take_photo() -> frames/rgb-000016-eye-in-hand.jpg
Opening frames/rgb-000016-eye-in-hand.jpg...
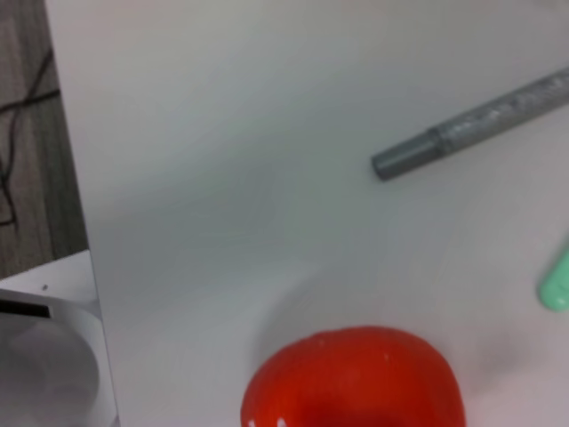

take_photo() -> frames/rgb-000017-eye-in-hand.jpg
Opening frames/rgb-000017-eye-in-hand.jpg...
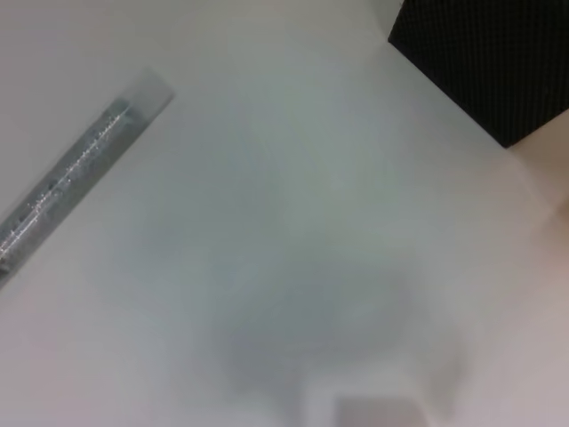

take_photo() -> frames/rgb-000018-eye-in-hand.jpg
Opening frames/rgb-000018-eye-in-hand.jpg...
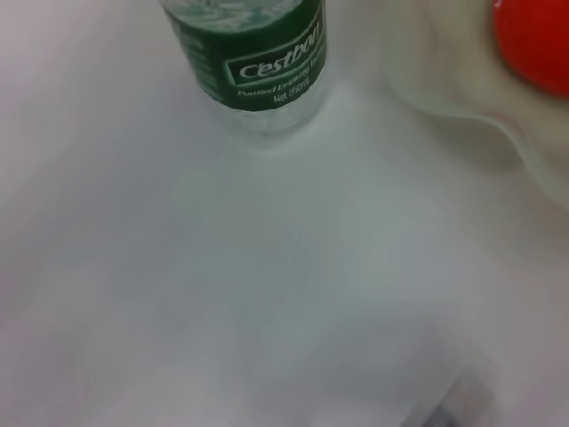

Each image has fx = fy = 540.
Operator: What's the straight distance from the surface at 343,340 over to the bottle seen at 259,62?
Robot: 0.113 meters
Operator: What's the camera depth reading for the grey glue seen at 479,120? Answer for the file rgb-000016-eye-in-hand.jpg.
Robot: 0.252 meters
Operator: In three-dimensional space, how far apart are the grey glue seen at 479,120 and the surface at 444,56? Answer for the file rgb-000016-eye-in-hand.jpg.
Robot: 0.043 meters
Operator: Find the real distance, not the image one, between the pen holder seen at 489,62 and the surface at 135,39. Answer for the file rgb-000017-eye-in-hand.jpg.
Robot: 0.144 meters
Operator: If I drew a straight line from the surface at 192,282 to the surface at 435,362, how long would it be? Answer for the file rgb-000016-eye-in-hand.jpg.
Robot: 0.123 meters
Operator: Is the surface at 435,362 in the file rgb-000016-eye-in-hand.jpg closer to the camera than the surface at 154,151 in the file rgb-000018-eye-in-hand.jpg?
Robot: yes
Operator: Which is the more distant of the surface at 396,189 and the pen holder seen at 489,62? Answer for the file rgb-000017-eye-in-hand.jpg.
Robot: the surface at 396,189
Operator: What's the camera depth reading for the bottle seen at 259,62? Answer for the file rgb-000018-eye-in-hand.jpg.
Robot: 0.184 meters
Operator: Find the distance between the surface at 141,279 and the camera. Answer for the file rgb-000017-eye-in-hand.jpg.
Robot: 0.217 meters
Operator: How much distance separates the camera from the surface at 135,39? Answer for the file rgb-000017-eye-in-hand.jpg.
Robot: 0.233 meters
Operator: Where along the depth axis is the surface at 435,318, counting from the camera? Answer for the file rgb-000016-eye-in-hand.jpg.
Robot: 0.242 meters
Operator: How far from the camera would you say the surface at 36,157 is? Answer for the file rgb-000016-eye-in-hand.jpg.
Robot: 1.254 meters
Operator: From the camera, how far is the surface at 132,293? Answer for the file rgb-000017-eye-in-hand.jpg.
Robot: 0.216 meters
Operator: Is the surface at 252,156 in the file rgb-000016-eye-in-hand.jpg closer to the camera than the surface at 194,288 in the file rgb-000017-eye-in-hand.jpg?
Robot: no
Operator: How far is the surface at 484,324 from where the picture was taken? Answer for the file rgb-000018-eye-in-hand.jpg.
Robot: 0.216 meters
